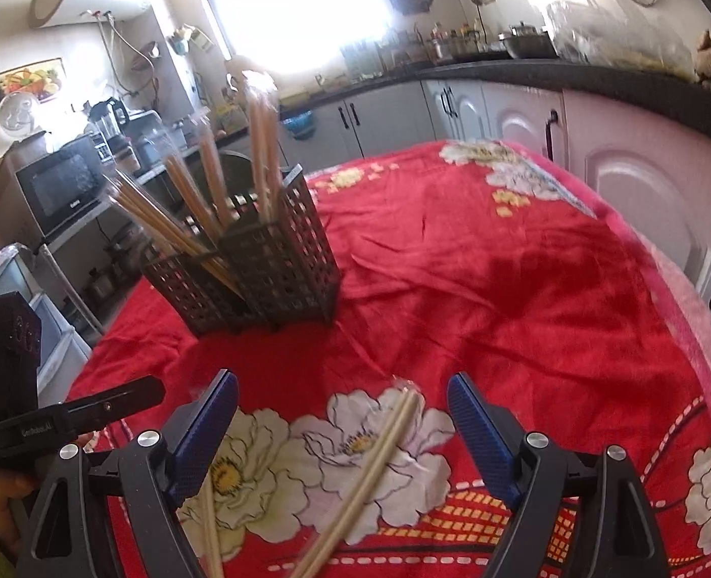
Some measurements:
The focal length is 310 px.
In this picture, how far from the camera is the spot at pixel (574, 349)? 6.6 in
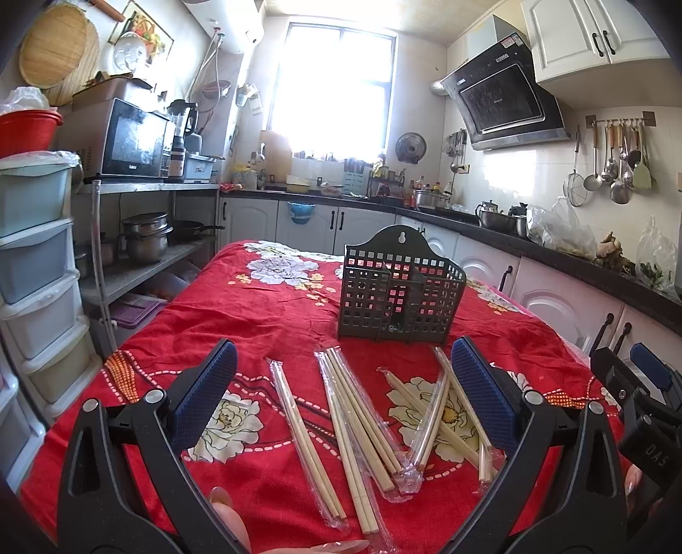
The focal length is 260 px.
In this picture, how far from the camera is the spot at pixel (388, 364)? 12.5 in
